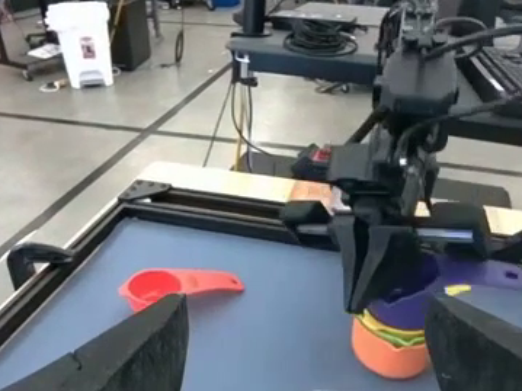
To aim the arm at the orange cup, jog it 11.0 centimetres right and 20.5 centimetres down.
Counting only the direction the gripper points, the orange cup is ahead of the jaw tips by 26.6 centimetres.
